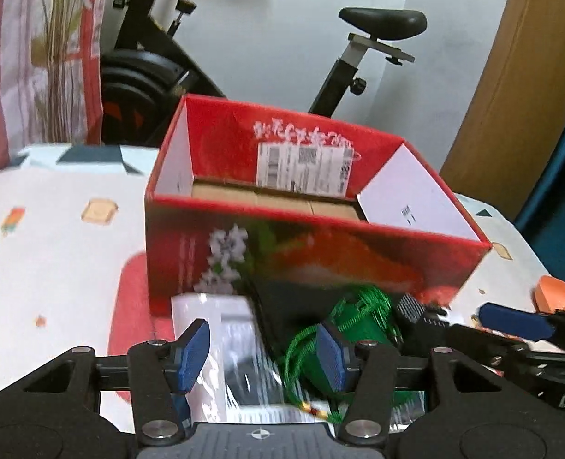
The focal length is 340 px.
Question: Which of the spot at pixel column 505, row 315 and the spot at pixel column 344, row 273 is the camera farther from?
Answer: spot at pixel column 344, row 273

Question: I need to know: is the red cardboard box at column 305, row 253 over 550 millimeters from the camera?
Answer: No

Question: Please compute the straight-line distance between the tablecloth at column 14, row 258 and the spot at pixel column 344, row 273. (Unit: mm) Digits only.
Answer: 334

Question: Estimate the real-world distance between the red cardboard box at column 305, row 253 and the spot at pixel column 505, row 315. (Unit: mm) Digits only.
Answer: 158

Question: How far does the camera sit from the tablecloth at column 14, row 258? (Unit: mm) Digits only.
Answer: 285

